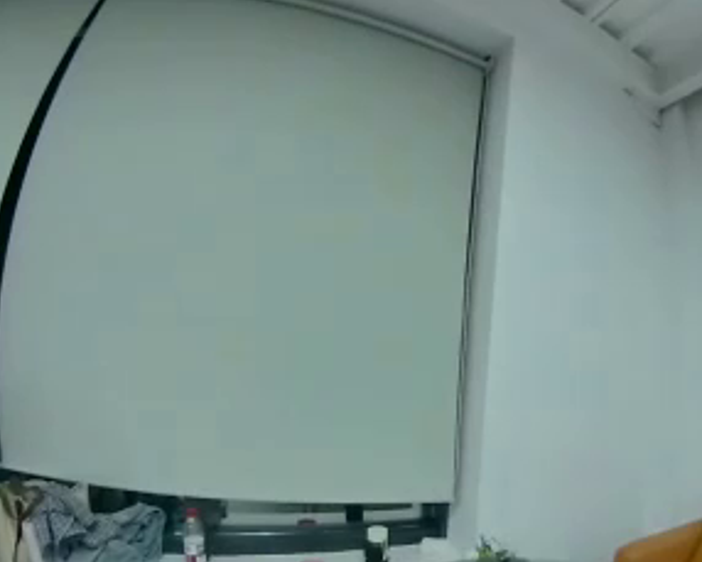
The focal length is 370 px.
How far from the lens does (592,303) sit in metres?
1.28

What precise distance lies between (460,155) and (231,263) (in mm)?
970

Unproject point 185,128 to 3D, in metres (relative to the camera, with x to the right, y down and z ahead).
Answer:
(-0.622, -0.560, 1.426)

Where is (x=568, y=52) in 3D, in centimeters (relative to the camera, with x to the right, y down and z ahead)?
(95.4, -121.0, 157.0)

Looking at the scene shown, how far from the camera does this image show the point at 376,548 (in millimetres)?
1032

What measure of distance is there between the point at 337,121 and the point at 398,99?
0.28m

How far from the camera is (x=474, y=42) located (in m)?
1.61

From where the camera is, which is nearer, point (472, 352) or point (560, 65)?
point (472, 352)

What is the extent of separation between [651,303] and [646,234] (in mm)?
351

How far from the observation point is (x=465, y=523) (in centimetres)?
108.6

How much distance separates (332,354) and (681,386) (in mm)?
1547

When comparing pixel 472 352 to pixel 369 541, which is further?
pixel 472 352

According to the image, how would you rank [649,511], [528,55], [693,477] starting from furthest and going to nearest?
[528,55], [649,511], [693,477]

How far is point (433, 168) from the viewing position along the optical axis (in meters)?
1.49

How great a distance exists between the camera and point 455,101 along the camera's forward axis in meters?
1.60

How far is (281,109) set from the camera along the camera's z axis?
1480 mm

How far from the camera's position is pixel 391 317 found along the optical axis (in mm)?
1320

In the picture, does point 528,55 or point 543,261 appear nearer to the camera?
point 543,261

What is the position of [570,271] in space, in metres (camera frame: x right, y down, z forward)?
(0.839, -0.072, 1.292)

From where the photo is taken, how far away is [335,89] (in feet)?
5.02

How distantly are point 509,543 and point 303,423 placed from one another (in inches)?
33.17

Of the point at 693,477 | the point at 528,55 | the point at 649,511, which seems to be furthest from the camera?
the point at 528,55

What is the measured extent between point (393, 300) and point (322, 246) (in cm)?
31.0
